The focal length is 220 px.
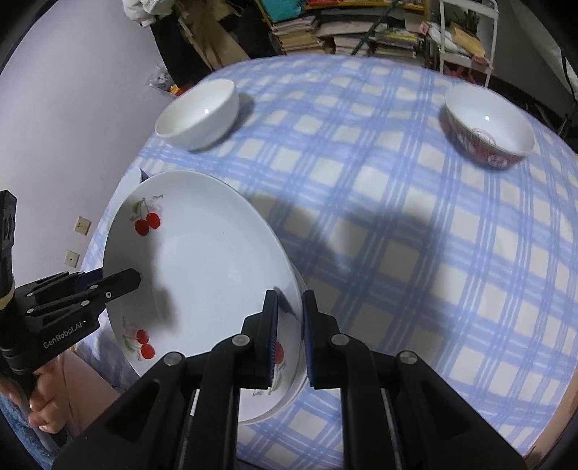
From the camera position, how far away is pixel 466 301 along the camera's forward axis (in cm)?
13.7

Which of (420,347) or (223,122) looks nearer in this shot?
(420,347)

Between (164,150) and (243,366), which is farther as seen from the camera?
(164,150)

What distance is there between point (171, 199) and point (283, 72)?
1.057ft

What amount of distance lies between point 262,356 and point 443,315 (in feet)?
0.506

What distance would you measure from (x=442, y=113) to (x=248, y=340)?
30.1 centimetres

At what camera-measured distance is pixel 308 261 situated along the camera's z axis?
0.197 m

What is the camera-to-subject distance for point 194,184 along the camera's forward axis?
0.440 feet

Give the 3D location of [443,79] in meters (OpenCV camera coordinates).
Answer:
(0.237, -0.245, 0.209)

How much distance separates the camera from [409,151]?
0.626ft

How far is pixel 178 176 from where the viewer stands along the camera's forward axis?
0.134m

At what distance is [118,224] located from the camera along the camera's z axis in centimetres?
15.2

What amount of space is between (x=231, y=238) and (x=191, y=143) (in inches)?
8.06

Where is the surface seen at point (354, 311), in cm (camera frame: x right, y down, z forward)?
(5.4, 5.9, 17.2)

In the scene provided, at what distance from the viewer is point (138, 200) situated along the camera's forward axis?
149 mm

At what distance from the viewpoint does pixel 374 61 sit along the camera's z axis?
0.876 ft

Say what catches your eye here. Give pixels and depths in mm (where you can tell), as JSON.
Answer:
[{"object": "red-patterned bowl", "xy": [487, 133]}, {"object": "blue checked cloth", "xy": [416, 235], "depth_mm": 172}, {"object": "plate", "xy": [202, 274], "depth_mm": 151}, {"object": "lilac wall", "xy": [72, 109]}]

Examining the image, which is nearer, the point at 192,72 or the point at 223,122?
the point at 223,122
